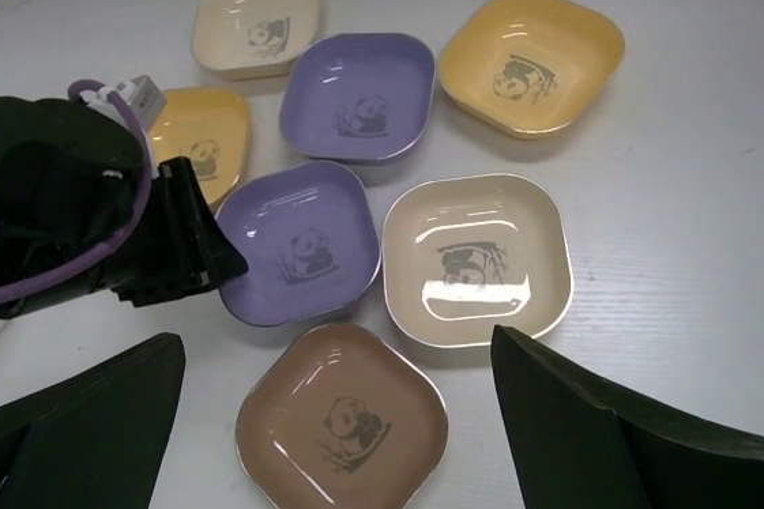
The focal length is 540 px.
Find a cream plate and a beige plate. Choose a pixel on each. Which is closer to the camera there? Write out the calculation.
Cream plate: pixel (258, 19), depth ≈ 60.8 cm
Beige plate: pixel (475, 248), depth ≈ 45.9 cm
Depths: 45.9 < 60.8
Closer: beige plate
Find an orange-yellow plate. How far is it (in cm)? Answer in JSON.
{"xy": [203, 125], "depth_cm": 56.4}
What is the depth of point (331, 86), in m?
0.544
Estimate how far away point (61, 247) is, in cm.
27.6
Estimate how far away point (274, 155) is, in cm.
53.9
